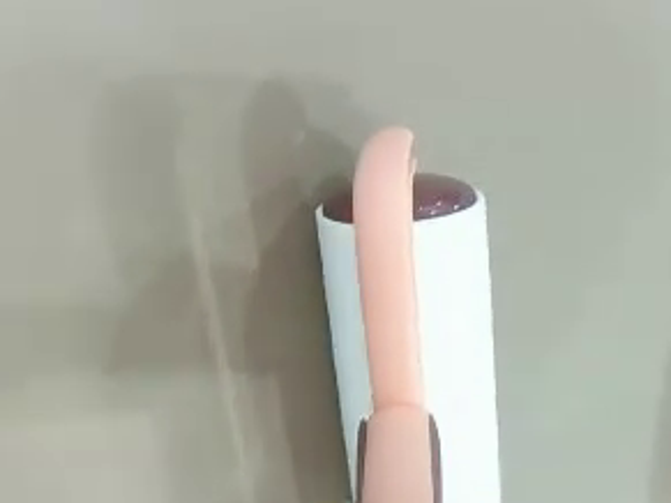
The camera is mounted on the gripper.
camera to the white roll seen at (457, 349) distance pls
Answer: Close to 21.2 cm.
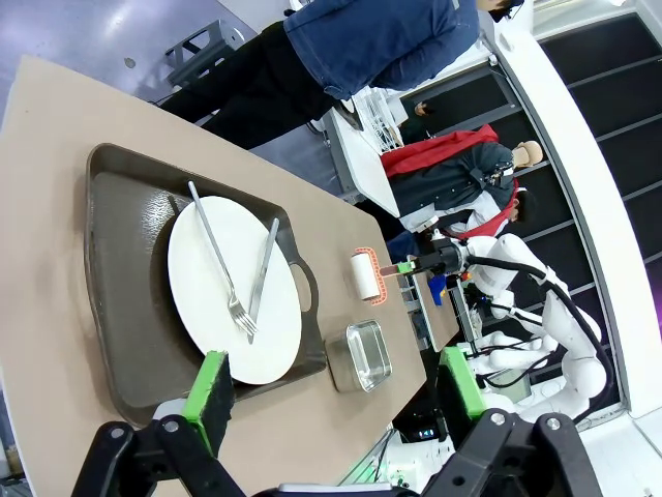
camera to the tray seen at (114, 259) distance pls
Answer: Close to 33.7 cm.
